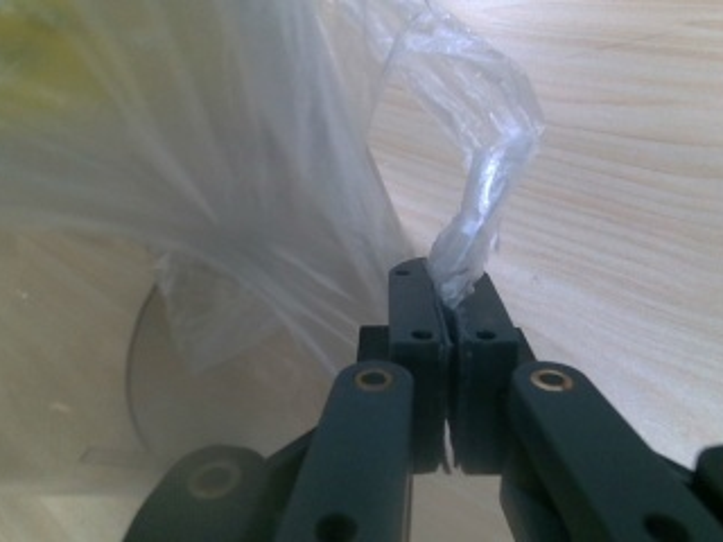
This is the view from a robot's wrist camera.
how far away is the bag located at <473, 213> from the camera in this shot
135 millimetres
Would you say pixel <717, 138> lies more than 120 millimetres from where the camera is?
yes
What's the length of the vector from pixel <80, 457> to the bag located at <473, 213>?
193 millimetres
distance camera pixel <80, 457>
213 millimetres
For pixel <554, 321> and pixel <595, 400>, whose distance to the camera is larger?
pixel <554, 321>
Give me the direct distance from pixel <717, 138> to pixel <554, 321>.
99 millimetres
What's the distance from my viewpoint to pixel <82, 351>?
234 millimetres
How far away from the viewer does pixel <96, 382> sit?
224 millimetres
